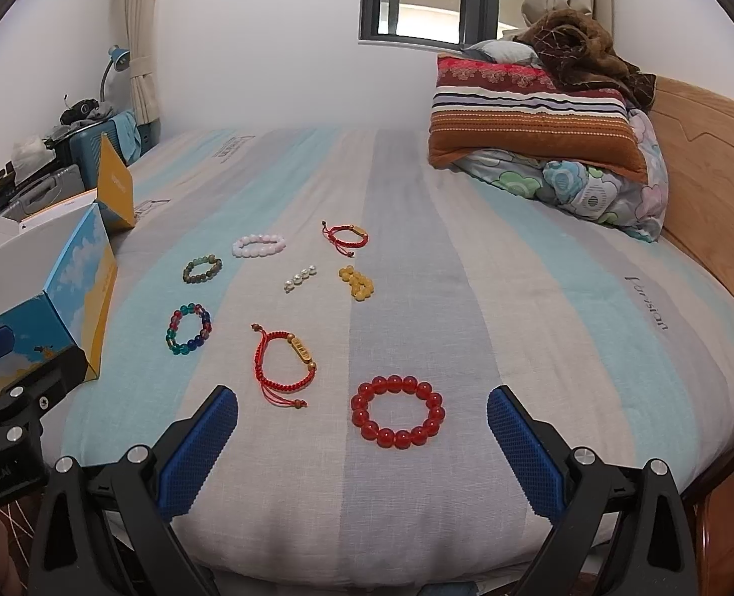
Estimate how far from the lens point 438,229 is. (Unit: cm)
51.6 centimetres
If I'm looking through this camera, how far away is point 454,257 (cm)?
43.9 centimetres
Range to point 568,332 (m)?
0.320 metres
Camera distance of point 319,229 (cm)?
48.7 centimetres
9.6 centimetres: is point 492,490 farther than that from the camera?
yes
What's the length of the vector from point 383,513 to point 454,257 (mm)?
356 millimetres
